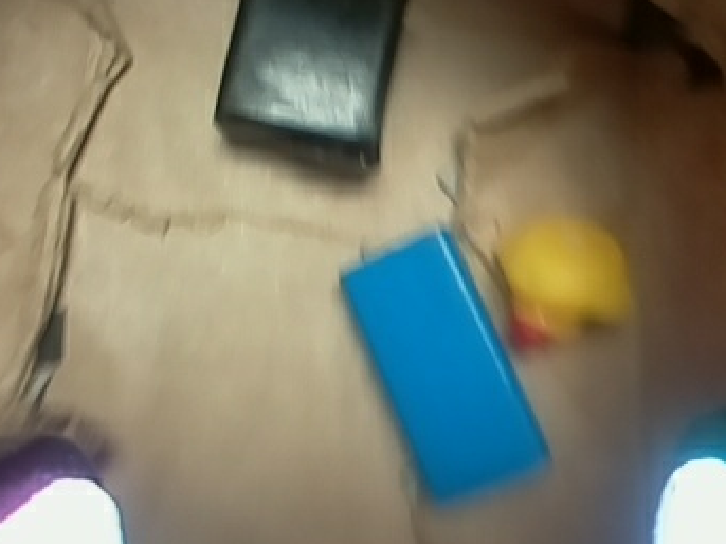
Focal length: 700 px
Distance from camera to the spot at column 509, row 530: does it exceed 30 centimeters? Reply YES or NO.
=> NO
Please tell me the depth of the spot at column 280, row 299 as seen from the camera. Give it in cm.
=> 18.6
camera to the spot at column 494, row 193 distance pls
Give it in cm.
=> 19.1
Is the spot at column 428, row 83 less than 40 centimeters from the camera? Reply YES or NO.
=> YES
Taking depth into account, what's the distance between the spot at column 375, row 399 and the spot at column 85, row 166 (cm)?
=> 9.9
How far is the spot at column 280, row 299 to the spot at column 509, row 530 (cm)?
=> 8.4
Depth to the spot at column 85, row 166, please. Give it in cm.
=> 18.4
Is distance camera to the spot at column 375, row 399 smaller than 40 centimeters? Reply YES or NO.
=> YES
